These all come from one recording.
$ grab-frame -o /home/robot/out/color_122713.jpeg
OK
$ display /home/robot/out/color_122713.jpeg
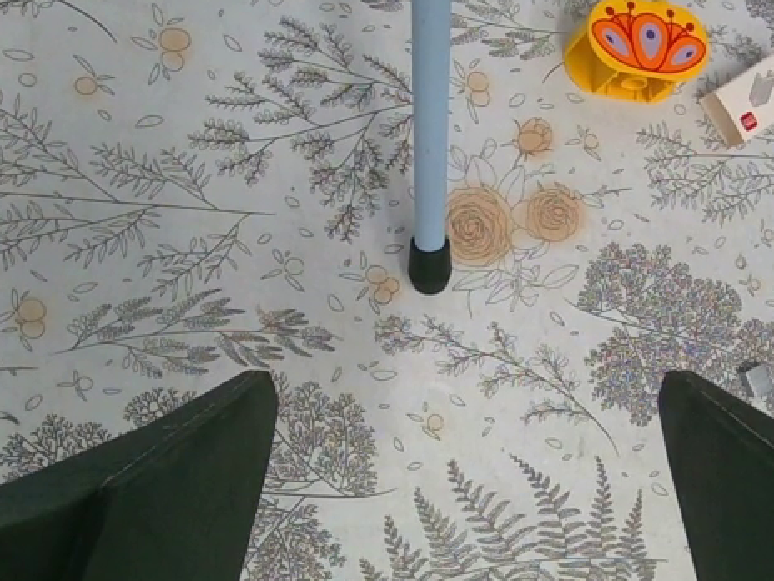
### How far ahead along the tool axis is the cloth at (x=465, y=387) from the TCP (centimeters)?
9.7 cm

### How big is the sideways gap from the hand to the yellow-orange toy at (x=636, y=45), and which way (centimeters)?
Right by 7.5 cm

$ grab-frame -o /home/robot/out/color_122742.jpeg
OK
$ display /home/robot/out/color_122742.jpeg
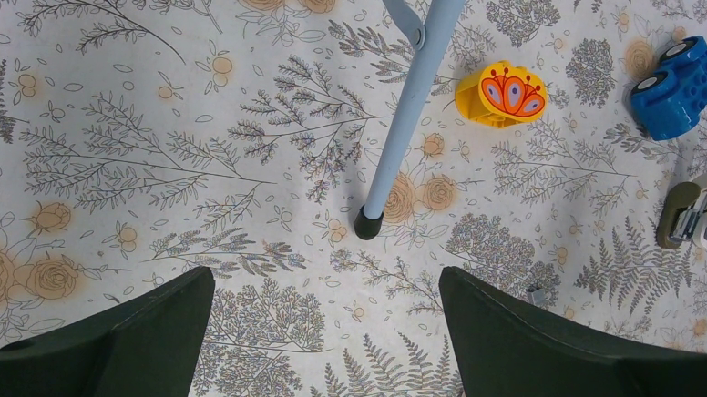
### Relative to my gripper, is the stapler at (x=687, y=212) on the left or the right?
Right

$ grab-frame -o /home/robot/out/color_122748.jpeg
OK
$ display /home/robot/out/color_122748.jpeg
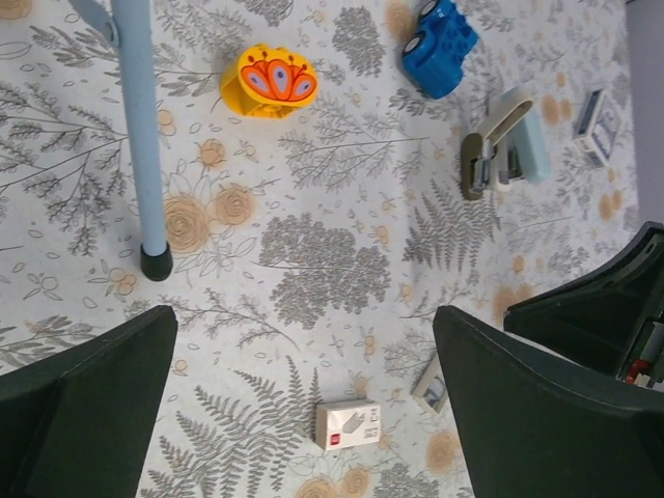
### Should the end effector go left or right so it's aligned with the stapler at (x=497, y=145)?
Right

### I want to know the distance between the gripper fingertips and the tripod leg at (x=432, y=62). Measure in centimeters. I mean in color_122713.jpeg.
13.8 cm

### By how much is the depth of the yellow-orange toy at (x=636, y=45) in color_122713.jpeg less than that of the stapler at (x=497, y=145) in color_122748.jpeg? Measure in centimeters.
12.6 cm

